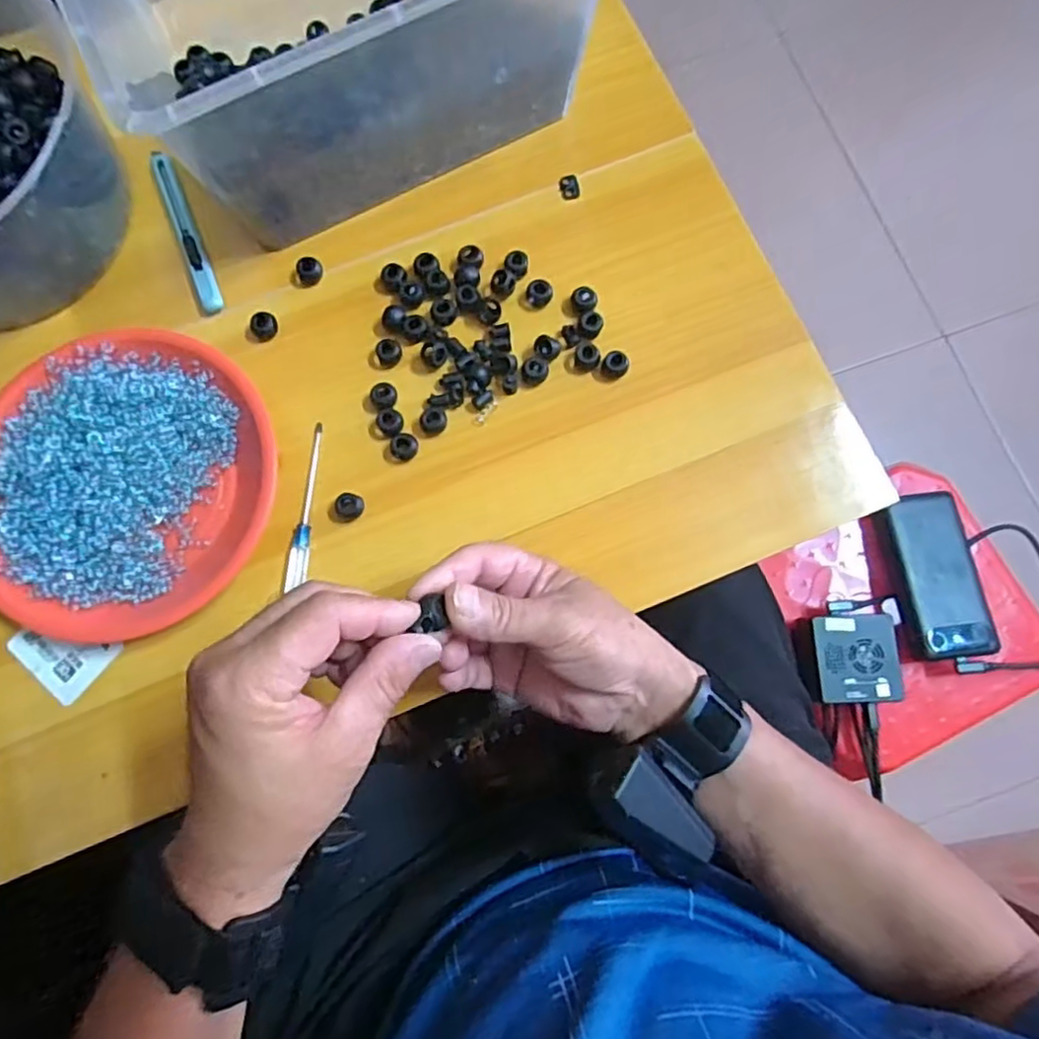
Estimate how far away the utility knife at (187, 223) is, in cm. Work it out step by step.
Edge pixels: (157, 151), (214, 314)
Real size across the view ≈ 12.3 cm
Size in pixels = √((214 - 157)² + (314 - 151)²) = 173 px
Focal length ≈ 650 px
Distance = focal length · real size / size in pixels = 650 · 12.3 / 173 = 46.2 cm
